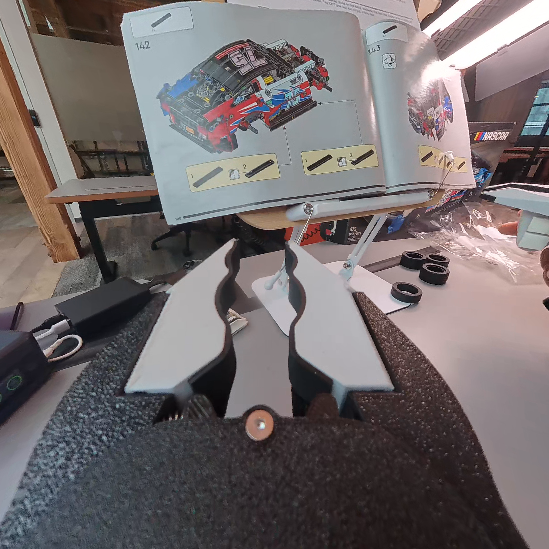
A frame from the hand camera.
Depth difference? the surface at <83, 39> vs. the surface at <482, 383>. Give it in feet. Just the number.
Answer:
8
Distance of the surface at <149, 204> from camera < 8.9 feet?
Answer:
Yes
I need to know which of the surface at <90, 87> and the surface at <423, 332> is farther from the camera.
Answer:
surface at <90, 87>
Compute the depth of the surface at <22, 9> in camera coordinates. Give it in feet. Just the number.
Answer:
7
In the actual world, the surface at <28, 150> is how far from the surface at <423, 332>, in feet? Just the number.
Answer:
8
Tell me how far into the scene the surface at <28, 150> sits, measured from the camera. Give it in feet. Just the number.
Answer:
5
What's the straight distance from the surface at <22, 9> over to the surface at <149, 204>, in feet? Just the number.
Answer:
9
